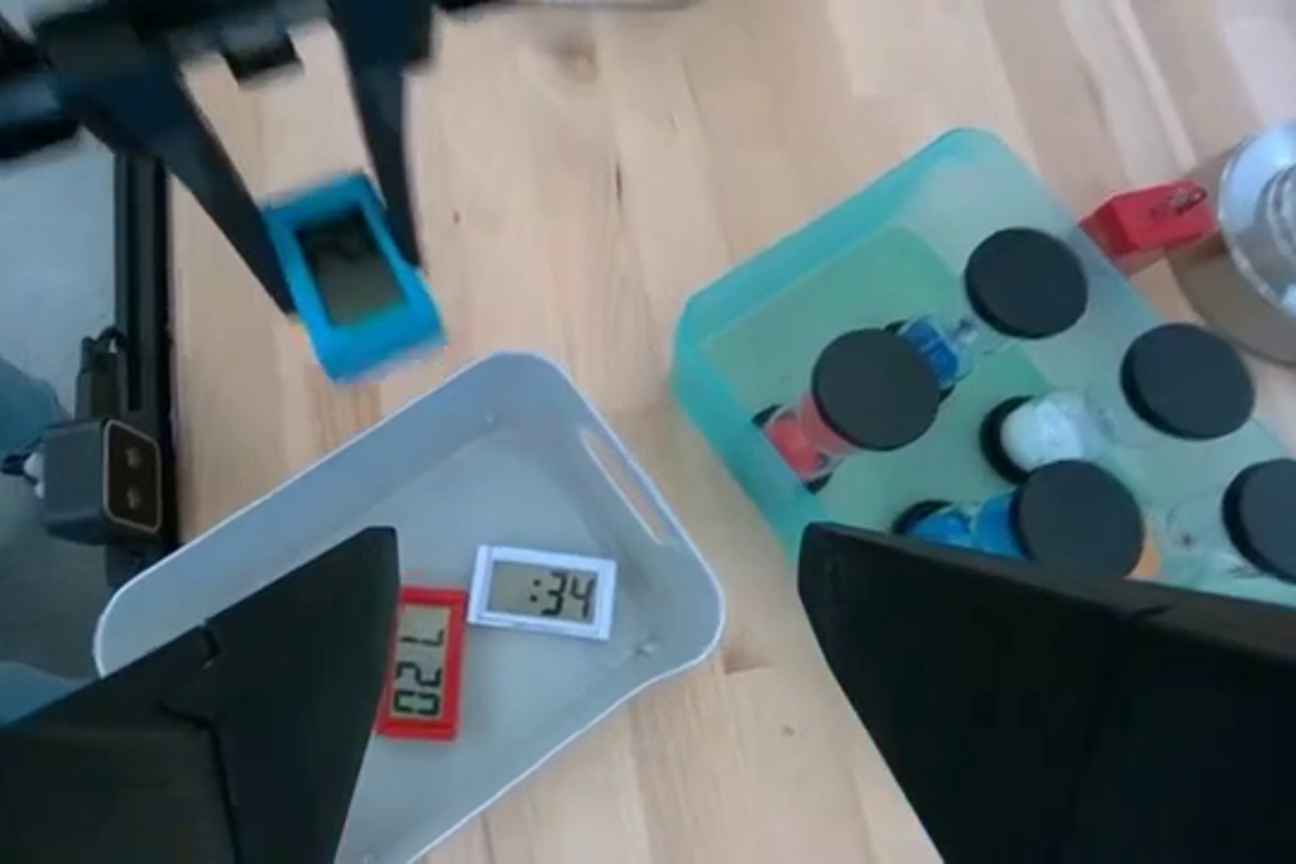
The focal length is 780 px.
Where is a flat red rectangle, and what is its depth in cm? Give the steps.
Location: (416, 663)
Endpoints: (417, 737), (427, 589)
Apparent span = √((427 − 417)² + (737 − 589)²) = 148 px
Physical span ≈ 6.1 cm
Distance from the camera = focal length × physical span / apparent span = 780 × 6.1 / 148 = 32.1 cm
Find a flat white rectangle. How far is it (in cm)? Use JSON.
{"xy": [543, 591], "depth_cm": 34.4}
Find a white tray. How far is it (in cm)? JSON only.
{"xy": [601, 493], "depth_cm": 33.9}
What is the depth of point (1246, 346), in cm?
40.7
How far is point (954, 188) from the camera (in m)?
0.39
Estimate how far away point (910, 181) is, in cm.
37.8
